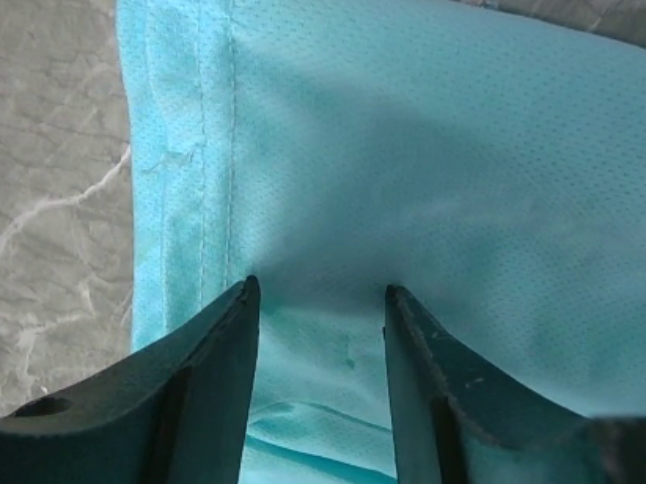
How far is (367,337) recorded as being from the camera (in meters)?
0.164

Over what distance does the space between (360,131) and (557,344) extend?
0.072 meters

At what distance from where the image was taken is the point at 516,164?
12.7 centimetres

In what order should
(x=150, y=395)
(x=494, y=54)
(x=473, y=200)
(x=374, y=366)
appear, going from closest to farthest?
(x=150, y=395), (x=494, y=54), (x=473, y=200), (x=374, y=366)

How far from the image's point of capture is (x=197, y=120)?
13.7cm

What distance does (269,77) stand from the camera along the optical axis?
0.416 feet

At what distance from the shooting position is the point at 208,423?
97 mm

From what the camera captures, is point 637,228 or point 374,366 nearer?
point 637,228

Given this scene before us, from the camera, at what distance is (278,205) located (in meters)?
0.144

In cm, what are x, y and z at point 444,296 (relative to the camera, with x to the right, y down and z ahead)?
(3.0, 1.3, 15.0)

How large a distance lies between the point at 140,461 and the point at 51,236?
0.116 meters

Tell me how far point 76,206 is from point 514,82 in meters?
0.111

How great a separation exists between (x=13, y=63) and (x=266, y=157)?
0.061 meters

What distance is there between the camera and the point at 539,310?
145 millimetres

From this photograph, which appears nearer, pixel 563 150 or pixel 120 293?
pixel 563 150

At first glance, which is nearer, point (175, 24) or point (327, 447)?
point (175, 24)

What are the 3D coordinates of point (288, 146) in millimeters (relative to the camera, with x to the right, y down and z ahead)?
(-8, -21, 136)

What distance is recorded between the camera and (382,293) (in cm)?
15.4

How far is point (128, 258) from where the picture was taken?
165 mm

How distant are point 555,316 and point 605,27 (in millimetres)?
68

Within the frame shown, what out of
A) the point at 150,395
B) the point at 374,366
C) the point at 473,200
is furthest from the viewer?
the point at 374,366

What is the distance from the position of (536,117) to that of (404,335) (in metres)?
0.051

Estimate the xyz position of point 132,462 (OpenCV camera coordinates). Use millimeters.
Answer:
(-20, 23, 65)
